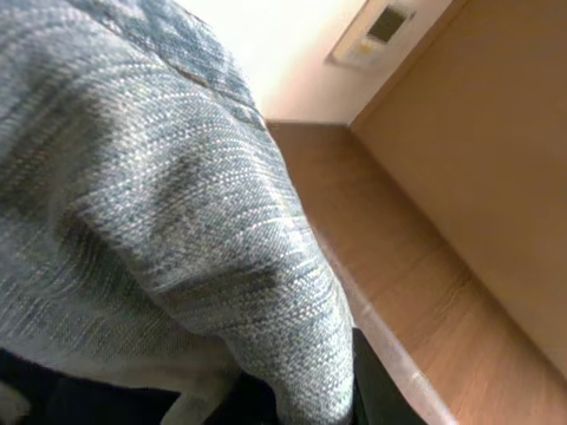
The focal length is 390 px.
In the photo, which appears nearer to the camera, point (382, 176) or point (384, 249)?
point (384, 249)

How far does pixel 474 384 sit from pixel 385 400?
1.729ft

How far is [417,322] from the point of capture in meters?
0.507

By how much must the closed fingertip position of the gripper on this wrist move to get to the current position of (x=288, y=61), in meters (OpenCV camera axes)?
(0.001, -0.250, 0.456)

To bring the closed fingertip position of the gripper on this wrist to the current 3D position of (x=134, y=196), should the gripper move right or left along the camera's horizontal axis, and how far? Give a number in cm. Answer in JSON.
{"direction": "left", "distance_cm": 3.4}

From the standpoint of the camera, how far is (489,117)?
2.168 ft

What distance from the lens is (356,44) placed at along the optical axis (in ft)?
2.000

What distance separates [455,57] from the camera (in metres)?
0.686

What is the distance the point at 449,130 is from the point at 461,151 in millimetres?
48

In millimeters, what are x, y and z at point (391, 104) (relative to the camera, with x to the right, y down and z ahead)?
(228, -227, 789)

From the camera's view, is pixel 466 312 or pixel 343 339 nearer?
pixel 343 339

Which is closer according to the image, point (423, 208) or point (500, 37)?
point (500, 37)

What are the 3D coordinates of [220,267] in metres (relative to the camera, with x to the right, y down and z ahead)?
(-0.011, 0.010, 0.072)

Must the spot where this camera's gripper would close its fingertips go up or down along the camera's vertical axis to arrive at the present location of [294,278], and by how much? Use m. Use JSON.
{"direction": "up", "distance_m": 0.021}

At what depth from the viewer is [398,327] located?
1.574 feet

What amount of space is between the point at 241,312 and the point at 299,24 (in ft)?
1.656

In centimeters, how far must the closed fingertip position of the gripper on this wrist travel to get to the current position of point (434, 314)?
50.9

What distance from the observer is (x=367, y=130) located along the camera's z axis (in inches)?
32.75

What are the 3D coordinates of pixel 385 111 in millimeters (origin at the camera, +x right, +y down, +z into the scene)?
(218, -215, 799)

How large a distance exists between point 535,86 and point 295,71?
0.405 m

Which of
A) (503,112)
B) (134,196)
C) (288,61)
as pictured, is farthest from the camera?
(503,112)

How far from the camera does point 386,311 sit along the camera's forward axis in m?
0.488

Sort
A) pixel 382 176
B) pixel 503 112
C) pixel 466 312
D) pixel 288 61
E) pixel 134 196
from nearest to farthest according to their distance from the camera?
pixel 134 196, pixel 288 61, pixel 466 312, pixel 503 112, pixel 382 176

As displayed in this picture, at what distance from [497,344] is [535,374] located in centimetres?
8.7

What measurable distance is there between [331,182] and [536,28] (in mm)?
423

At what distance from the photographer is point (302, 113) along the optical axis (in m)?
0.695

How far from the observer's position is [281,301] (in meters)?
0.071
